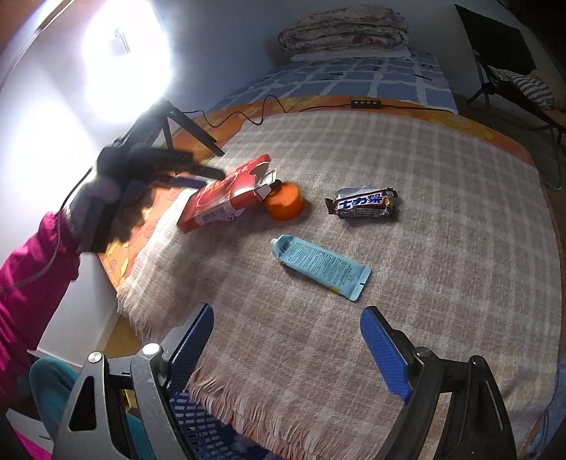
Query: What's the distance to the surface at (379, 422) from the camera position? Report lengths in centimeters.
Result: 12.8
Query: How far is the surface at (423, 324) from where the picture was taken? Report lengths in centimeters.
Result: 16.0
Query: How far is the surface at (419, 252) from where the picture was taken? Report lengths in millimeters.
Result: 196
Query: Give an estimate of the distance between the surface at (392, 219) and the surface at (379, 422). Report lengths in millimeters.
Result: 211
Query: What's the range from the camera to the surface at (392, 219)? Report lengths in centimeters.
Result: 22.5
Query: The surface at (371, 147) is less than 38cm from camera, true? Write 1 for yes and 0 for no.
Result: 1
